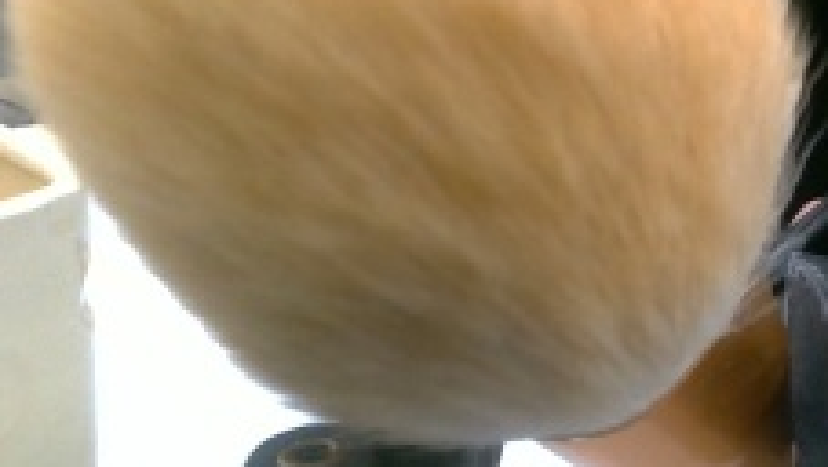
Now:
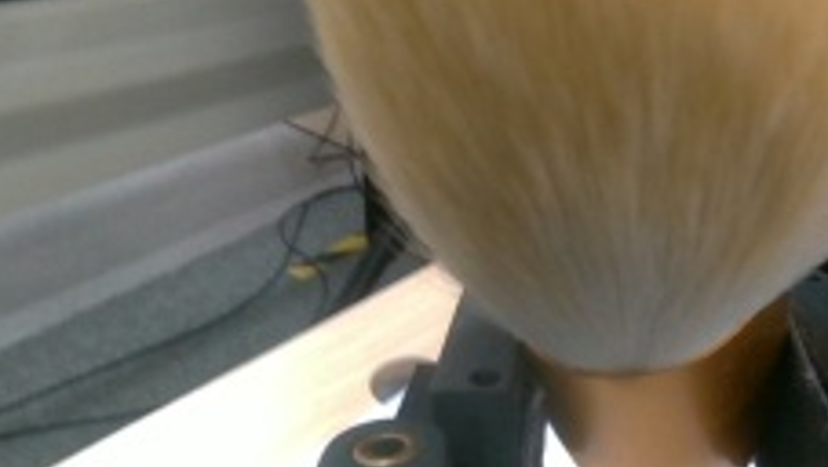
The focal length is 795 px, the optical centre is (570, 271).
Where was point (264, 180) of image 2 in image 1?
out of view
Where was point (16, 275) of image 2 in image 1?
out of view
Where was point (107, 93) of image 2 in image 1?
out of view
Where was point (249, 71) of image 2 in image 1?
out of view
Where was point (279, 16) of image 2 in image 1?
out of view
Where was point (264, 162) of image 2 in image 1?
out of view
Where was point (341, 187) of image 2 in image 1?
hidden
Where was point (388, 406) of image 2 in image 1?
out of view
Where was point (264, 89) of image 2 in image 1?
out of view
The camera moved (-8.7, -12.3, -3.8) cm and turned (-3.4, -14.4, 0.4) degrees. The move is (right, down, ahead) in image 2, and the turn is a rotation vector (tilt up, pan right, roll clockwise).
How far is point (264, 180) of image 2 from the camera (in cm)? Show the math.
Match in image 1: out of view, so can't triangulate
Depth ≈ 182.6 cm
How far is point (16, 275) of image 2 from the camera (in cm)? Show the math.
Match in image 1: out of view, so can't triangulate
Depth ≈ 138.5 cm
